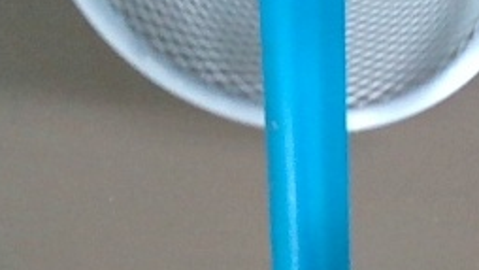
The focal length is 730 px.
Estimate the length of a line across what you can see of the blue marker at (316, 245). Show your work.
Real span ≈ 1.4 cm
Endpoints: (272, 246), (347, 245)
Span in the image = √((347 - 272)² + (246 - 245)²) = 75 px
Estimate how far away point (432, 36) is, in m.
0.164
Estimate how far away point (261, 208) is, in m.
0.345
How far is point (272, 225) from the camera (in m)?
0.134
